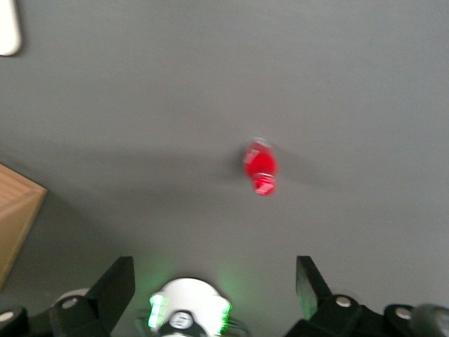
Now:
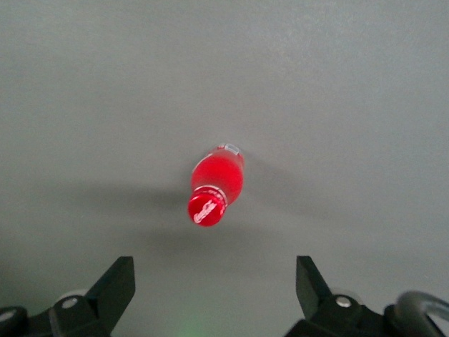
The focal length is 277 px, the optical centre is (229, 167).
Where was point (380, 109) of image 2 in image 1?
[356, 114]
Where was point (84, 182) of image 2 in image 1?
[156, 166]
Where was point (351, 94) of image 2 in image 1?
[338, 104]
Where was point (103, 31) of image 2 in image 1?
[170, 64]
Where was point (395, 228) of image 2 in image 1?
[365, 191]
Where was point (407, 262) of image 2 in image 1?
[372, 213]
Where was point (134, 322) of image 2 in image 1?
[190, 257]
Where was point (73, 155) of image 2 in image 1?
[149, 148]
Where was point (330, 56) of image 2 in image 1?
[324, 79]
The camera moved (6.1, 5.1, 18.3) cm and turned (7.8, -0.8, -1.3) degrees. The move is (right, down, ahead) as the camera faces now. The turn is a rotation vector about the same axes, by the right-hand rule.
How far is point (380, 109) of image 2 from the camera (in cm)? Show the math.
Same point in image 1: (356, 114)
Lens distortion: small
Corrected for the turn = (356, 114) rotated by (-7.8, 0.8, 1.3) degrees = (359, 155)
Parallax in y = 155 − 109 = 46 px
Pixels from centre = 155 − 167 = -12 px
Depth = (focal length × move down − pixels from centre × move ahead) / parallax = (277 × 5.1 − (-12) × 18.3) / 46 = (1412.7 − (-219.6)) / 46 = 1632.3 / 46 = 35.5 cm
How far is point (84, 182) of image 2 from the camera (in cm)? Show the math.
Same point in image 1: (156, 166)
Lens distortion: small
Corrected for the turn = (156, 166) rotated by (-7.8, 0.8, 1.3) degrees = (159, 202)
Parallax in x = 159 − 84 = 75 px
Pixels from centre = 159 − 229 = -70 px
Depth = (focal length × move right − pixels from centre × move ahead) / parallax = (277 × 6.1 − (-70) × 18.3) / 75 = (1689.7 − (-1281)) / 75 = 2970.7 / 75 = 39.6 cm
